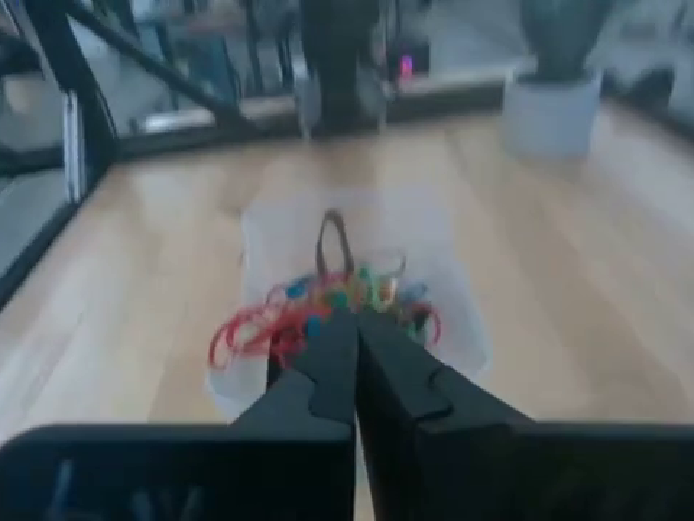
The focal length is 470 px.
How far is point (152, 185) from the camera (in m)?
0.629
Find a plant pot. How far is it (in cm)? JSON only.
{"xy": [550, 109], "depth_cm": 50.2}
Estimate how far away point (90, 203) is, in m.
0.611
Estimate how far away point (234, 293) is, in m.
0.413
